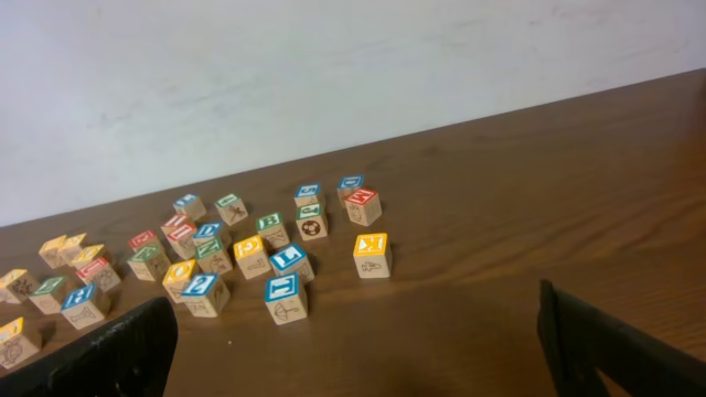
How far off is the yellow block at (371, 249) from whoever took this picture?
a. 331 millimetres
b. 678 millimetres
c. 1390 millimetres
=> a
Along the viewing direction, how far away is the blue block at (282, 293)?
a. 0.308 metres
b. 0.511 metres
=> a
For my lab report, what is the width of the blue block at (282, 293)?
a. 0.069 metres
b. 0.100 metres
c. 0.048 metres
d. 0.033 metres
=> d
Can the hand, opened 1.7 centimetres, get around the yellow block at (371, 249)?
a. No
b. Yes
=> a
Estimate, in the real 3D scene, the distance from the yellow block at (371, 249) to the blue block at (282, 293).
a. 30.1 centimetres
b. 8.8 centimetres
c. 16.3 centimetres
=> b
